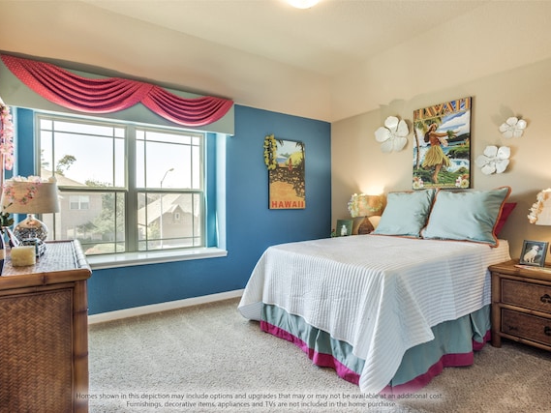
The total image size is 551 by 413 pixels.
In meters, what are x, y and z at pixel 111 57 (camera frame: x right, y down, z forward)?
(-1.45, -1.32, 2.72)

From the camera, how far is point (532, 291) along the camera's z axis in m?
2.19

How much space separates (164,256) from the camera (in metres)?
3.20

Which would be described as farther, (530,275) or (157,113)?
(157,113)

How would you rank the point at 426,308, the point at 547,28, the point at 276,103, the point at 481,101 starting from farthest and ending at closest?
the point at 276,103, the point at 481,101, the point at 547,28, the point at 426,308

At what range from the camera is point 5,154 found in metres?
2.13

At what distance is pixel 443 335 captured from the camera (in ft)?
6.66

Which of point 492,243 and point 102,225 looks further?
point 102,225

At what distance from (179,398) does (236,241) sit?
6.83 feet

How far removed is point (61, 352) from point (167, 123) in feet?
8.16

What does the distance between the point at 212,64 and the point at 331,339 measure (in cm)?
280

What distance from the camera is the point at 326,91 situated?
166 inches

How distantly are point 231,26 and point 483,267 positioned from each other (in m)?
2.91

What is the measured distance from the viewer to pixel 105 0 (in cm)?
237

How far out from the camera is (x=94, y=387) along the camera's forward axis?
1.85 m

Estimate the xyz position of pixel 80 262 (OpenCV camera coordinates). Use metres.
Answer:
(-0.91, 0.26, 1.44)

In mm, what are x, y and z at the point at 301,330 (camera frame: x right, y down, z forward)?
(190, 911, 2276)

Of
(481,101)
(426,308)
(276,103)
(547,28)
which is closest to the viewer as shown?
(426,308)

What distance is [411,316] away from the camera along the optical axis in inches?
68.1

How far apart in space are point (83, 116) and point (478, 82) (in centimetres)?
370

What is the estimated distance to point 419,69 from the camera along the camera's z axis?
329 centimetres

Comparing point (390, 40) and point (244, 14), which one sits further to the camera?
point (390, 40)

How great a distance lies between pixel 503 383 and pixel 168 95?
3.53 metres
